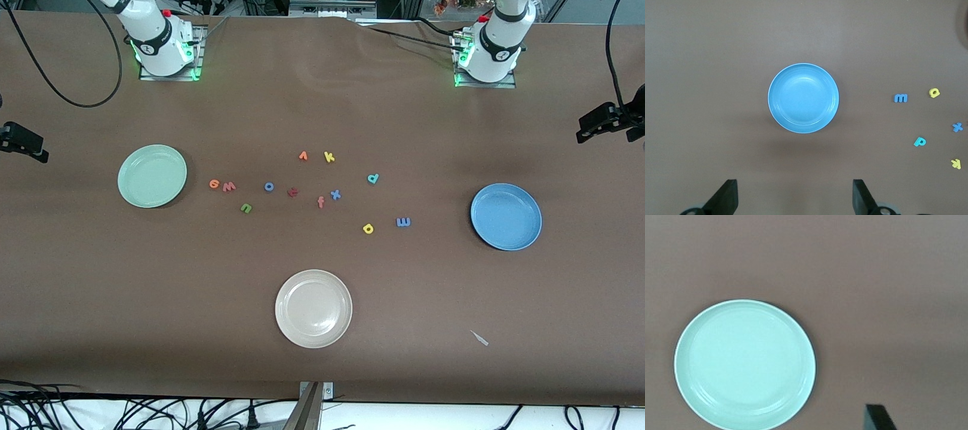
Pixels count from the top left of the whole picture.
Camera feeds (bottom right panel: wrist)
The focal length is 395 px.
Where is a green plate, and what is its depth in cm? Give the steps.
Location: (744, 365)
Opposite edges: (673, 366), (815, 366)
Size in pixels = 815 - 673 = 142 px
Actual size ≈ 19.8 cm
Depth = focal length × actual size / size in pixels = 395 × 19.8 / 142 = 55.1 cm
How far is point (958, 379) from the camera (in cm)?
56.2
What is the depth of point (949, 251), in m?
0.535
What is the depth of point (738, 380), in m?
0.572
